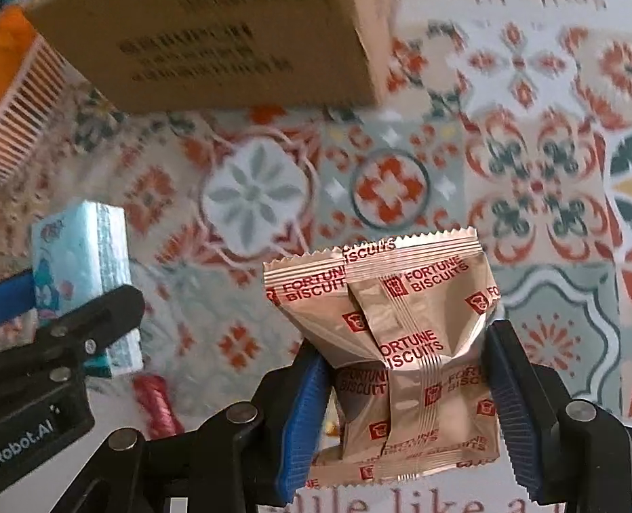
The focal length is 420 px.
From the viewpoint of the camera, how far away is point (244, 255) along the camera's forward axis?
10.54 inches

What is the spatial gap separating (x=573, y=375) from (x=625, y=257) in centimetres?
7.9

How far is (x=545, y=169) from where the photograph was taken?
225 mm

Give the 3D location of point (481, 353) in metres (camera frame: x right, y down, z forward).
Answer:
(0.041, 0.025, 0.098)

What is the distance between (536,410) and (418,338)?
0.124 feet

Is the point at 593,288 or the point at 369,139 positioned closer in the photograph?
the point at 593,288

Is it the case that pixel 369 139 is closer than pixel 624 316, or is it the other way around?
pixel 624 316

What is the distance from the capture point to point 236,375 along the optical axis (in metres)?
0.25

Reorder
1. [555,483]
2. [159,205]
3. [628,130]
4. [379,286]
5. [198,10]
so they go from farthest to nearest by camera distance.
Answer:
[159,205]
[628,130]
[198,10]
[379,286]
[555,483]

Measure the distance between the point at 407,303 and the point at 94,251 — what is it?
4.99 inches

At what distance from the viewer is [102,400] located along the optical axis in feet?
0.91

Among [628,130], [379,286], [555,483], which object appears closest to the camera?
[555,483]

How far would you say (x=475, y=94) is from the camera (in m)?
0.25

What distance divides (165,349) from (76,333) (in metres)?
0.15

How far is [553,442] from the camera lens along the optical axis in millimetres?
60

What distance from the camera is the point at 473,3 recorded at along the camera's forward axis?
27.0cm

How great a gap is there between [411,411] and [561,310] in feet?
0.51

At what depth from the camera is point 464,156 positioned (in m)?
0.24

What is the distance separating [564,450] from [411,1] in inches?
13.08

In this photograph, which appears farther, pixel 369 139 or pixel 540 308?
pixel 369 139

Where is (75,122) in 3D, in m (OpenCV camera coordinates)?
(-0.254, -0.126, 0.362)

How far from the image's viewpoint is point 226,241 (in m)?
0.27

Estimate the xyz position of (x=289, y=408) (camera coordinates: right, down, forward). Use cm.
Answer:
(-0.6, 3.0, 7.9)
